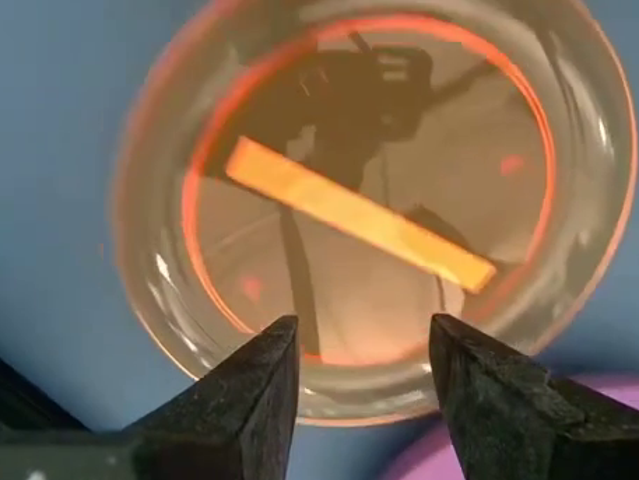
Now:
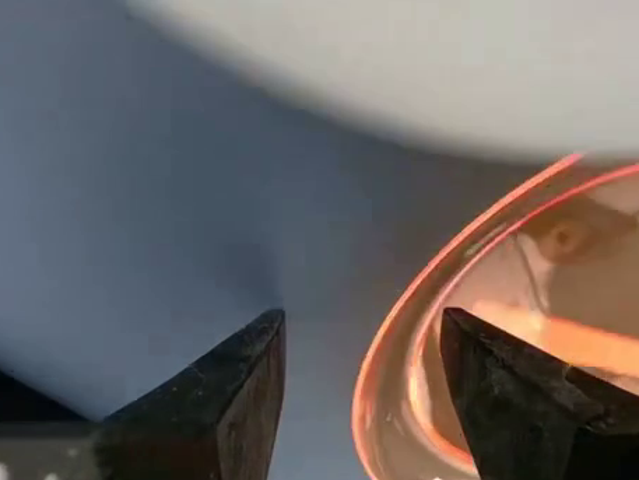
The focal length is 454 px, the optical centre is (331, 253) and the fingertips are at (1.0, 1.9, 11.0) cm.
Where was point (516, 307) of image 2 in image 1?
[278, 152]
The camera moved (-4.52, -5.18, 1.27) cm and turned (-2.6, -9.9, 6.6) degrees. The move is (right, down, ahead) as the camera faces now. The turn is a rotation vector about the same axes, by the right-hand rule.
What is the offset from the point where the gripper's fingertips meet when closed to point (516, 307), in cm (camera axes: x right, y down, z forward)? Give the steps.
Match in image 1: (278, 152)
Lens distortion: small
Corrected for the turn = (278, 152) rotated by (2.6, 9.9, -6.6) degrees = (344, 133)
Parallax in y = 133 - 307 = -174 px
Pixels from centre = 133 - 253 = -120 px
Depth = (focal length · move down - pixels from centre · move ahead) / parallax = (454 · (-5.18) - (-120) · 1.27) / (-174) = (-2351.72 - (-152.4)) / (-174) = -2199.32 / (-174) = 12.6 cm
Right of the camera = (x - centre x) · depth / focal length = (516 - 331) · 12.6 / 454 = 5.1 cm
Down from the camera = (y - centre y) · depth / focal length = (307 - 253) · 12.6 / 454 = 1.5 cm
Offset = (right, down, depth) - fingertips = (5.1, 1.5, 12.6) - (1.0, 1.9, 11.0) = (4.1, -0.4, 1.6) cm
Between the fingers? no
